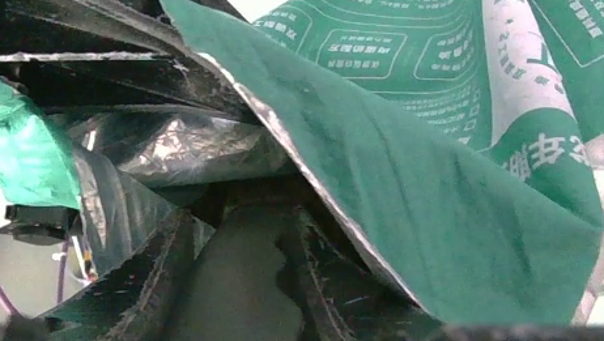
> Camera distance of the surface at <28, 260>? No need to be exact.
Looks like 704 mm.
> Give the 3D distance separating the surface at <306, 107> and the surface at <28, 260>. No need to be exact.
Approximately 710 mm.
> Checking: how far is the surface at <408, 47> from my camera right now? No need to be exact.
Depth: 202 mm.
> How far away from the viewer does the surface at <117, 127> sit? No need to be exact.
The depth is 145 mm.
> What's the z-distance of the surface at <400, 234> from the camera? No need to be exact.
97 mm.
